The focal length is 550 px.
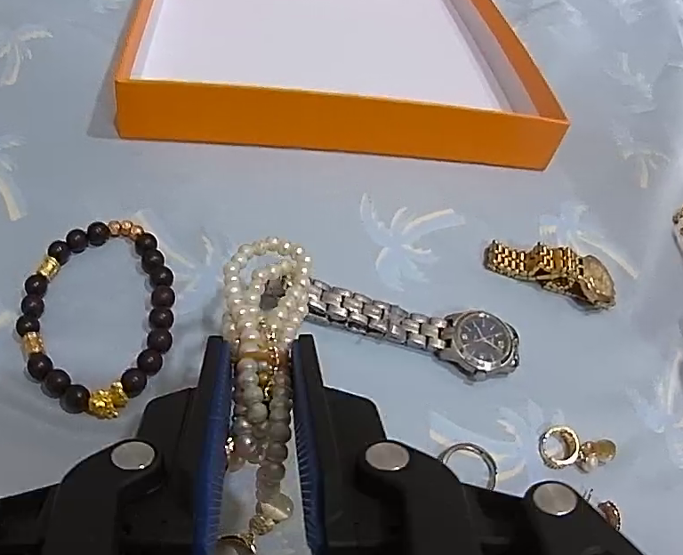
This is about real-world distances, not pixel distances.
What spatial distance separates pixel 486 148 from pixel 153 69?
0.167 metres

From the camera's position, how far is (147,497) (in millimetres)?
71

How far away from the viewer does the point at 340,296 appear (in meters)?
0.182

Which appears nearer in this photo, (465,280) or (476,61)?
(465,280)

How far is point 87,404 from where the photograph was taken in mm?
145

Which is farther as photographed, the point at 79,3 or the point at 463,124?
the point at 79,3

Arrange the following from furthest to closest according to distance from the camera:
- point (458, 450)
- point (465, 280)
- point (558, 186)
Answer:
point (558, 186) → point (465, 280) → point (458, 450)

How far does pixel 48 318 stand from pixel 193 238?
0.060m

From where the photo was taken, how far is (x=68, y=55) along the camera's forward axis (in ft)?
0.791

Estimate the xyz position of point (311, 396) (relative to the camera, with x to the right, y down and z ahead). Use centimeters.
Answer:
(-0.5, 2.1, 9.6)

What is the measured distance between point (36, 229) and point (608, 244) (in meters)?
0.248

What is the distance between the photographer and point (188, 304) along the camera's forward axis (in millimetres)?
177

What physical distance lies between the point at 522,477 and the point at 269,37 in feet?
0.825

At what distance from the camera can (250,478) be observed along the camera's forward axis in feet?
0.474

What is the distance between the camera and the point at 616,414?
0.609 ft

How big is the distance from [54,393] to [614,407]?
19.4cm

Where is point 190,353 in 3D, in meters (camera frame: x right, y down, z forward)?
(-0.047, 0.024, 0.166)

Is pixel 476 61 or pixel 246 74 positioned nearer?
pixel 246 74

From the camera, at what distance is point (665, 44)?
37.5 cm

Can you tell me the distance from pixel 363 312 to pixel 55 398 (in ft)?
0.334

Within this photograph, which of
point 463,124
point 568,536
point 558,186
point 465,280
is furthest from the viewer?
point 558,186

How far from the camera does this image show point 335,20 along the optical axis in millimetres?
307

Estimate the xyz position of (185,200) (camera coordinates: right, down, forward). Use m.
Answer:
(-0.060, -0.029, 0.202)
